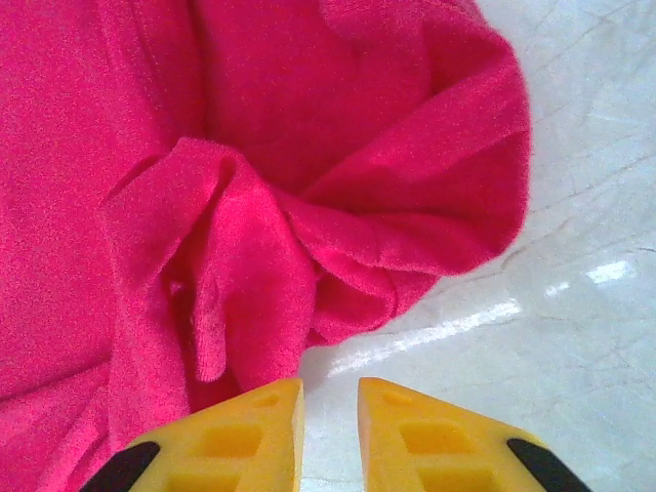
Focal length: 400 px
From this vantage point, how far off is the surface at (130, 241) (centimeters)? A rough figure will do. Don't use digits.

ten centimetres

the surface at (556, 382) further than 30 centimetres from cam

no

More than 9.2 centimetres between the camera and the surface at (446, 300)?

yes

What's the 3D distance the surface at (473, 36) to the surface at (564, 352) (centimeters)? A rough figure will do. Don't use digits.

twelve centimetres

the surface at (564, 352) vs the surface at (517, 167), which is further away

the surface at (564, 352)

Camera distance of the surface at (646, 221) (centimeters)? A rough figure will do. Don't use digits.

thirteen centimetres

how far apart the surface at (130, 241) and the surface at (556, 382)
(Unit: centimeters) A rough figure will do. Don't use digits.

sixteen centimetres

Are the camera and the surface at (473, 36) separated by more than 4 centimetres?

yes

